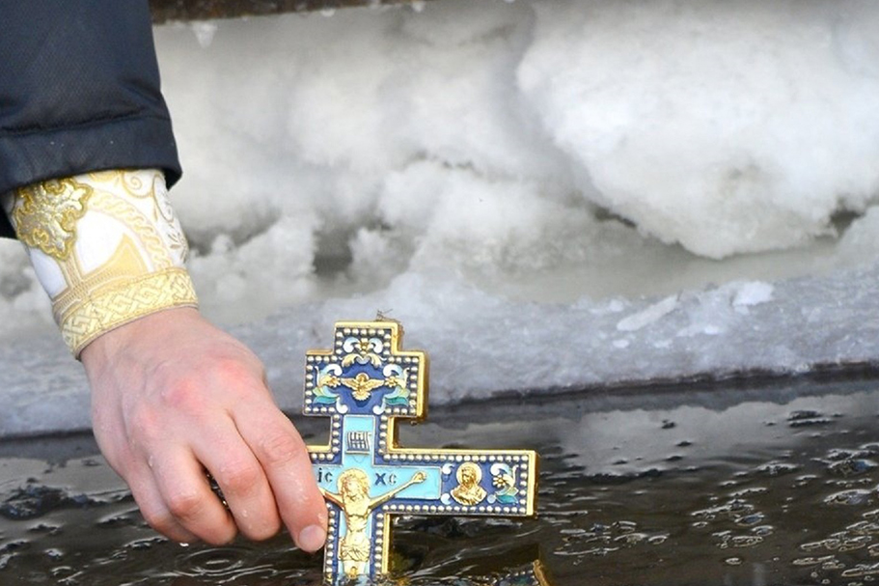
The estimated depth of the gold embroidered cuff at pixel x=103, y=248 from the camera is 1.2 m.
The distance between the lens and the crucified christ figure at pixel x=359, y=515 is 1.2 m.
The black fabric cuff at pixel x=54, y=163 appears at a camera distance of 1.2 m.
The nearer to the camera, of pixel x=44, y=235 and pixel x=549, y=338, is pixel x=44, y=235.
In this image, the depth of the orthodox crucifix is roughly 1.2 m.
